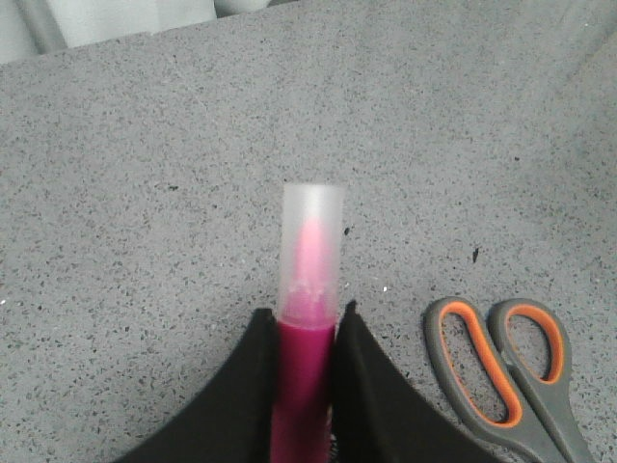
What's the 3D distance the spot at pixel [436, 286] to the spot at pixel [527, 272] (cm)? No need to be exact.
Around 6 centimeters.
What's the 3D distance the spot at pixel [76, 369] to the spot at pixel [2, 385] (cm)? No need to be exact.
Around 3 centimeters.
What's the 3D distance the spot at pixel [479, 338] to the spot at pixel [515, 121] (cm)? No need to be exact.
Around 20 centimeters.
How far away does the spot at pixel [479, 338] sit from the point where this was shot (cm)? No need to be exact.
Around 25 centimeters.
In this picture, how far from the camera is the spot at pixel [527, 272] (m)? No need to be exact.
Around 0.29 meters.
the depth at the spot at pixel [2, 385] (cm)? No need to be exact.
Around 22 centimeters.
